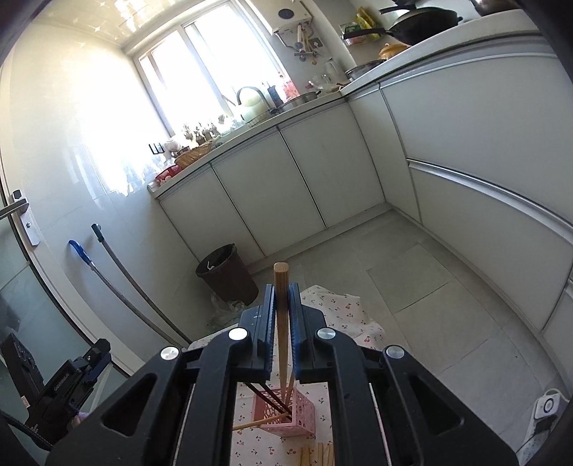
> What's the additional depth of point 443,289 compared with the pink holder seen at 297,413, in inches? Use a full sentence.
The depth of point 443,289 exceeds that of the pink holder seen at 297,413 by 15.3 inches.
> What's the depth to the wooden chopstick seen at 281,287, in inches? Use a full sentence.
The wooden chopstick seen at 281,287 has a depth from the camera of 4.5 inches.
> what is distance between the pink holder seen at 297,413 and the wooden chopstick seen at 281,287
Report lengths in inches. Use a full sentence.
In the real scene, the pink holder seen at 297,413 and the wooden chopstick seen at 281,287 are separated by 11.0 inches, point to point.
